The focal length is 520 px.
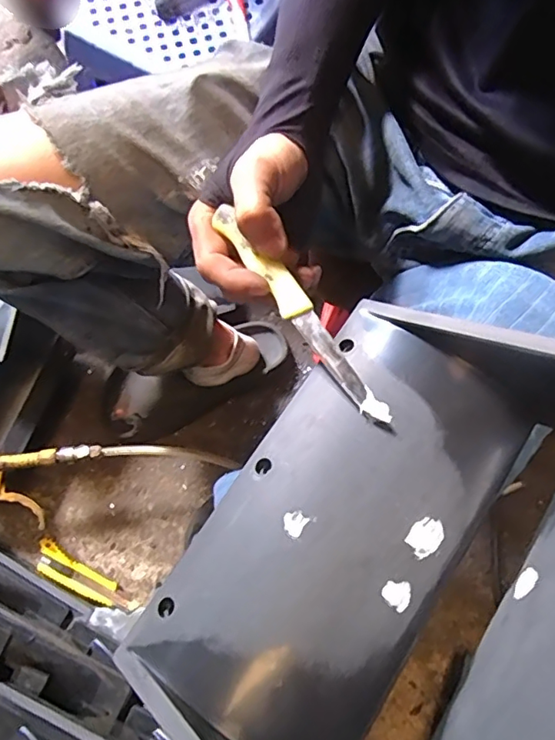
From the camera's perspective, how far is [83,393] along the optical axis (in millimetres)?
769

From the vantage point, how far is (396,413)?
28.3cm

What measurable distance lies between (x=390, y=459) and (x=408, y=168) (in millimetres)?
211

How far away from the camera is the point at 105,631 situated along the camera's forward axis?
2.278 feet

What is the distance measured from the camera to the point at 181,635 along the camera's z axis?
25.4 centimetres

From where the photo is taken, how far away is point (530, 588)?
0.761 feet

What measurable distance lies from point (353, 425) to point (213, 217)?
15.1 centimetres

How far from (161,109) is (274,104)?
0.083 metres

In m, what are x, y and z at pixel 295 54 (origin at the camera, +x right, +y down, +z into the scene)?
(0.012, -0.202, 0.336)

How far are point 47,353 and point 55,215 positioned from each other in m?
0.394

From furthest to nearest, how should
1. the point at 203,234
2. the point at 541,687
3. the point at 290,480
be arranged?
the point at 203,234, the point at 290,480, the point at 541,687

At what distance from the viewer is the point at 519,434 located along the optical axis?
11.57 inches

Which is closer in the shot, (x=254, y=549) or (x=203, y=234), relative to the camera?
(x=254, y=549)

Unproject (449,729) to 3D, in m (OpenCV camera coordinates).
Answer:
(0.072, 0.151, 0.220)

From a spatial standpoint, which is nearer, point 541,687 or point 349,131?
point 541,687

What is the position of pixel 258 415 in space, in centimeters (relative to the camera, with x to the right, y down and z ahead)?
(-2.8, 6.6, 77.3)

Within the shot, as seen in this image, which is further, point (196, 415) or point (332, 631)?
point (196, 415)

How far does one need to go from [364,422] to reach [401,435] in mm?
20

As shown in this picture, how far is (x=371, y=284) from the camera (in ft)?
1.661

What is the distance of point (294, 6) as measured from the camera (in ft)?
1.123

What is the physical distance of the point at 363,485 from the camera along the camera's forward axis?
27.0 cm

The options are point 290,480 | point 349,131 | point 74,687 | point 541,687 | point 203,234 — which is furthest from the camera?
point 74,687

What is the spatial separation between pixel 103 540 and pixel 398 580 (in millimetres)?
573
